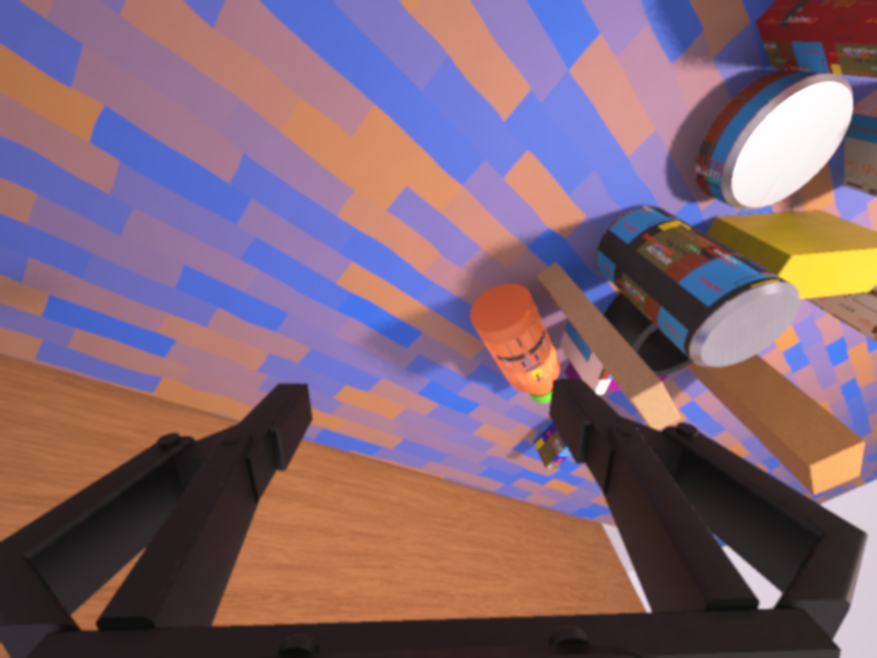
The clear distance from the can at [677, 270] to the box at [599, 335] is 2.6 cm.
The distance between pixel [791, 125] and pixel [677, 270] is 11.8 cm.
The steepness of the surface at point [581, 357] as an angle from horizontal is 90°.
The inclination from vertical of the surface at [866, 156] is 0°.
